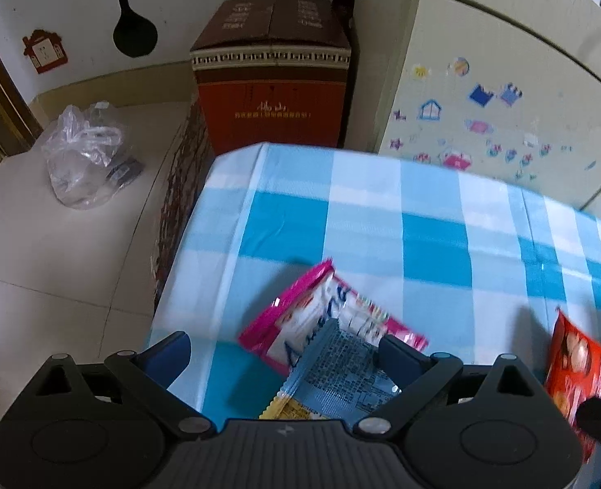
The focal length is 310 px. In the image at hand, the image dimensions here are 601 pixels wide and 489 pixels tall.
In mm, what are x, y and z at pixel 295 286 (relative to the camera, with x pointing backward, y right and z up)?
(-170, -3, -23)

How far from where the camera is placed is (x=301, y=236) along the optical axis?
7.89 inches

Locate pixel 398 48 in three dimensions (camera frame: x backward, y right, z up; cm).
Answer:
(-16.4, 6.6, 13.0)

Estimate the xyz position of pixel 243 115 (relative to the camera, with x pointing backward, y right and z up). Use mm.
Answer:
(-411, -81, 188)

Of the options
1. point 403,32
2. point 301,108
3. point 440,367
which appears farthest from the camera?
point 301,108

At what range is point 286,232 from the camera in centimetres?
20.2

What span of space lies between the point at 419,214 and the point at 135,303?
44.4 cm

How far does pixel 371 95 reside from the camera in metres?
0.255

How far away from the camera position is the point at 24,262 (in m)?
0.473

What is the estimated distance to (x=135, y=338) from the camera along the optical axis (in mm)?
418

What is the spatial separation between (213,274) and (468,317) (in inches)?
6.61

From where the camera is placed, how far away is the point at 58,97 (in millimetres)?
642

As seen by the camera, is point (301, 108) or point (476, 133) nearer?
point (476, 133)

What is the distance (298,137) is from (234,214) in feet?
0.923

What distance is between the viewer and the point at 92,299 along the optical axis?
1.457 ft

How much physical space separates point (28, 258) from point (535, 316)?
84.2cm

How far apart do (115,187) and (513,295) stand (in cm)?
67.7

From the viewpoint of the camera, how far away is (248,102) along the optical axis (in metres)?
0.392

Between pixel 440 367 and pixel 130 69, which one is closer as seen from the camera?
pixel 440 367

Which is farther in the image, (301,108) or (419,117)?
(301,108)

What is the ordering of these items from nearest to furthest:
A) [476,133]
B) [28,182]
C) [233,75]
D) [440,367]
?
[440,367], [476,133], [233,75], [28,182]

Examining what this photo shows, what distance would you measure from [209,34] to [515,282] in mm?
445

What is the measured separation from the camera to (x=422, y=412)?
6.2 cm
